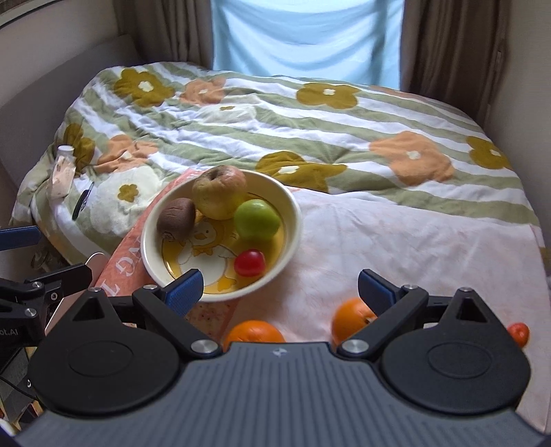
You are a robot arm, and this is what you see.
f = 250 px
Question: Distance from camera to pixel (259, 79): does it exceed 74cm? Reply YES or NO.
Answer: YES

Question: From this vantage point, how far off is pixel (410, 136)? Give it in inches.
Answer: Roughly 30.8in from the viewpoint.

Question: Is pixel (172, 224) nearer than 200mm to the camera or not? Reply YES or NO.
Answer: NO

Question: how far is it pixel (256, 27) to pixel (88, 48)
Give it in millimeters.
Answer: 972mm

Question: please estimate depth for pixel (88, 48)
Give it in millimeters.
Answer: It's roughly 872mm from the lens.

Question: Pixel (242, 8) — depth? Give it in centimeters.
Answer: 113.6cm from the camera.

